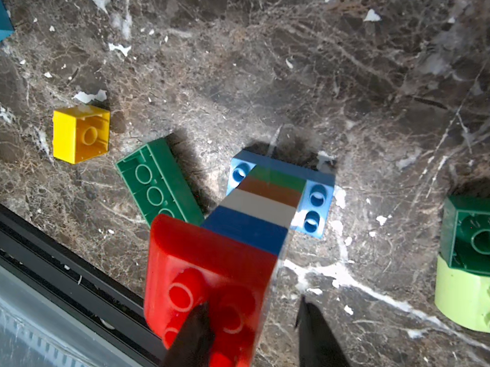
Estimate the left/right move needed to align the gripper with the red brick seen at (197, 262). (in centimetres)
1.7 centimetres to the left
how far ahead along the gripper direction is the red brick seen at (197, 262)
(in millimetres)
6 millimetres
